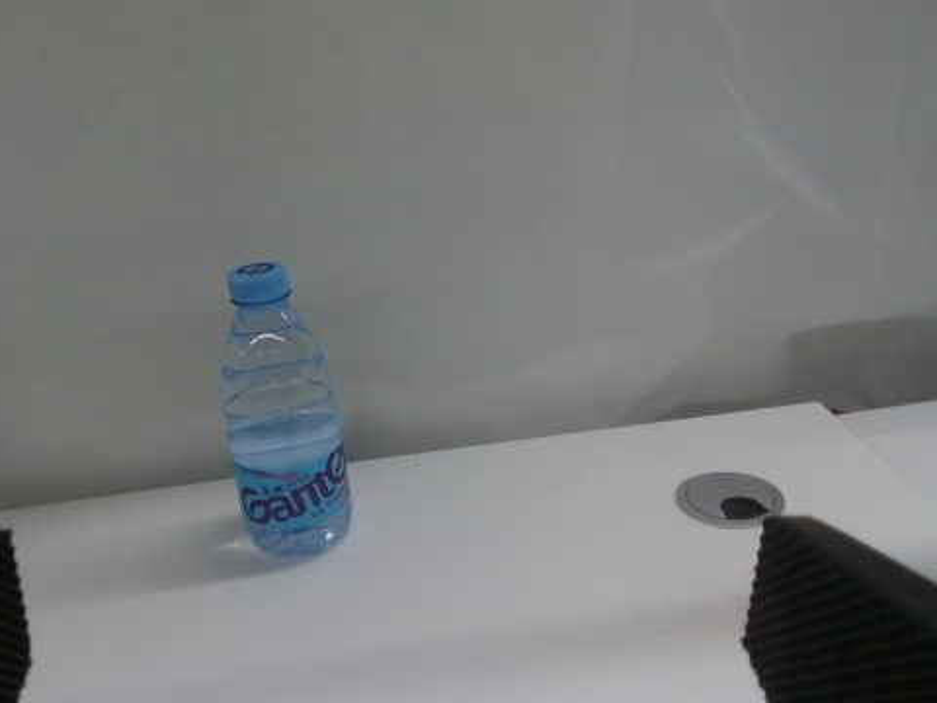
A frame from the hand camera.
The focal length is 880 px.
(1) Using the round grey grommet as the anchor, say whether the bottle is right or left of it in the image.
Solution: Left.
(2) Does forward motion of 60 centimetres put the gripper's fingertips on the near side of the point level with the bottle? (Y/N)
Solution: N.
